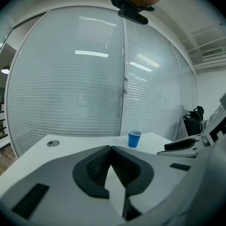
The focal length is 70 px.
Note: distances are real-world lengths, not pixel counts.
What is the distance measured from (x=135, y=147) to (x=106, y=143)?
15.4cm

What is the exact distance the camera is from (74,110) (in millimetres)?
393

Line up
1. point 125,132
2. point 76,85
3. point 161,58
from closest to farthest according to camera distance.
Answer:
point 76,85, point 125,132, point 161,58

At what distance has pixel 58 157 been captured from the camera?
177mm

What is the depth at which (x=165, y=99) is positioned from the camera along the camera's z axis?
0.65 meters

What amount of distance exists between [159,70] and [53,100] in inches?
40.38

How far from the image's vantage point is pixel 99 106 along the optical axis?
1.448ft

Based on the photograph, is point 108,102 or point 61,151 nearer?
point 61,151

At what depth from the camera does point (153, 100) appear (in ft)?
1.93

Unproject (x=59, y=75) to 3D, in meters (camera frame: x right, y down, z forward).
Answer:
(-0.349, -0.247, 0.329)

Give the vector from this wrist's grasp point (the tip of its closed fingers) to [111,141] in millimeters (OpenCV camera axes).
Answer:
(-9, 111, 258)

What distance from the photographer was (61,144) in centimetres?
26.0

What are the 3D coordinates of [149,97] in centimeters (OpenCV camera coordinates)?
(33.8, -14.4, 56.7)

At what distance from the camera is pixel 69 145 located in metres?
0.27

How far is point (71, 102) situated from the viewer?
0.38 m

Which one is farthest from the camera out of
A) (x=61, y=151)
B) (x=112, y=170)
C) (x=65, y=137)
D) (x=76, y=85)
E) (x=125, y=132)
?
(x=125, y=132)

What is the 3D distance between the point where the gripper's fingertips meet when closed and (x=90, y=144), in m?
0.25

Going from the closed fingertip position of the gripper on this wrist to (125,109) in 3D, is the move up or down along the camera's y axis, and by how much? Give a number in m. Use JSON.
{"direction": "up", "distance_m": 0.078}

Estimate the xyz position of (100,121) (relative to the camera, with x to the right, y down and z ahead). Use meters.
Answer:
(-0.087, 0.057, 0.455)

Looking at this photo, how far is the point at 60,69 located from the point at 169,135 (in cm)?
140.6

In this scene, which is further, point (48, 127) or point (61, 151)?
point (48, 127)

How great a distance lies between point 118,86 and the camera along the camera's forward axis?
0.47 metres

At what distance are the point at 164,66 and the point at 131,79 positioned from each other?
0.59 metres

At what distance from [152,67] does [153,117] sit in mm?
514

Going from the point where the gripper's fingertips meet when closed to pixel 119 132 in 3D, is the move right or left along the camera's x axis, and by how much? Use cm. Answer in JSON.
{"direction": "right", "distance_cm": 4.9}

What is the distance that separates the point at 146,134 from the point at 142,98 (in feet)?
0.98

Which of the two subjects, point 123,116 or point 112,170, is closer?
point 112,170
